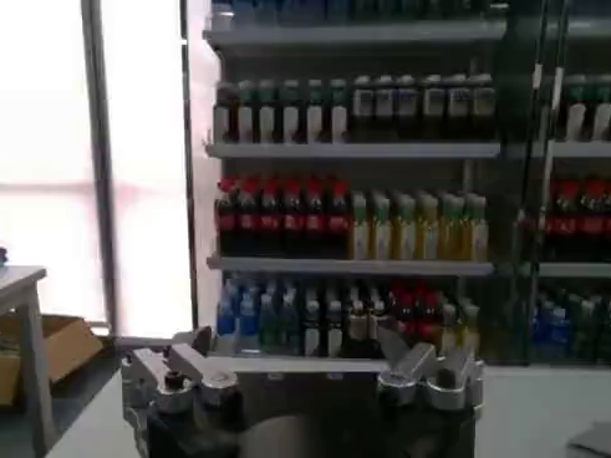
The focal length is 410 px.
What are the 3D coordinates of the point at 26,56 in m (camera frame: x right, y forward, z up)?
(-1.343, 1.871, 0.832)

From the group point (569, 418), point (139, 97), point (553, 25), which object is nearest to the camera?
point (569, 418)

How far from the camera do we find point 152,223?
6.504 feet

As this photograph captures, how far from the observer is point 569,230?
1.303 meters

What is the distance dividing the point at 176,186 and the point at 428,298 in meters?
1.263

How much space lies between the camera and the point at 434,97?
127.9cm

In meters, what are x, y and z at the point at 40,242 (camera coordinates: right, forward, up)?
(-1.379, 2.020, -0.067)

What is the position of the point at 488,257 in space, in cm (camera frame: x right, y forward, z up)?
(56.9, 132.9, -8.8)

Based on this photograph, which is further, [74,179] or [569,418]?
[74,179]

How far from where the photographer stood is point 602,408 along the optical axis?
1.587ft

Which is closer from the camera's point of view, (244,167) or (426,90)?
(426,90)

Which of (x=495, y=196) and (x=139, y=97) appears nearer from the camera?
(x=495, y=196)

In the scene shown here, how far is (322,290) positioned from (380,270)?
26.7 cm

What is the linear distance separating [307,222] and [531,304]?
68.0 centimetres

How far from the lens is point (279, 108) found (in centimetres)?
129.1

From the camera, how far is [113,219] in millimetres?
1967

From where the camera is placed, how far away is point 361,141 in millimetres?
1311

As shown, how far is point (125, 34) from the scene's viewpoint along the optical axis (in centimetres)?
184.9

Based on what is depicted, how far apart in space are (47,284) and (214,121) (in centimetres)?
146.2

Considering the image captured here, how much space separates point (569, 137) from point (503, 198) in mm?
276

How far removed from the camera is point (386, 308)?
137.5cm

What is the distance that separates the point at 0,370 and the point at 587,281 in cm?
227.1

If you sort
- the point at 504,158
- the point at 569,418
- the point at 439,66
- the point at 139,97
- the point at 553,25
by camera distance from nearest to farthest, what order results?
the point at 569,418 → the point at 553,25 → the point at 504,158 → the point at 439,66 → the point at 139,97
